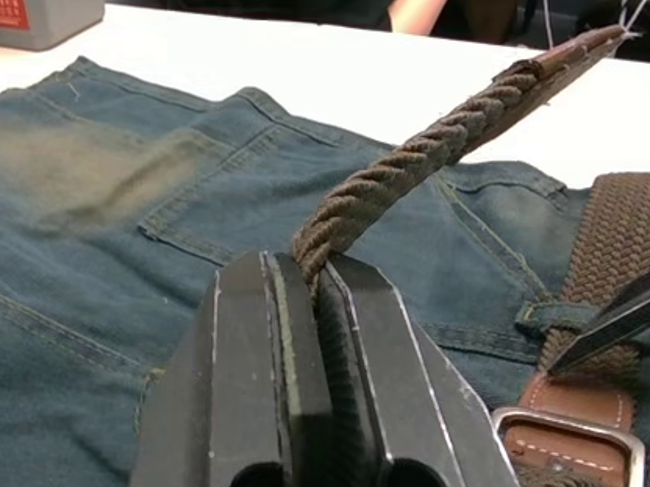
camera-to-point at (164,425) distance (millimetres):
61
Distance (the point at (292,273), the belt at (455,136)) (millimetres):
36
distance from the point at (430,400) to the point at (299,155) (millimetres):
354
range to the belt at (455,136) (millimetres):
99
the point at (430,400) depth estimate (millimetres):
65
the point at (210,77) depth (from camera) (millimetres):
554
lens-to-point at (292,273) distance (millimetres):
84
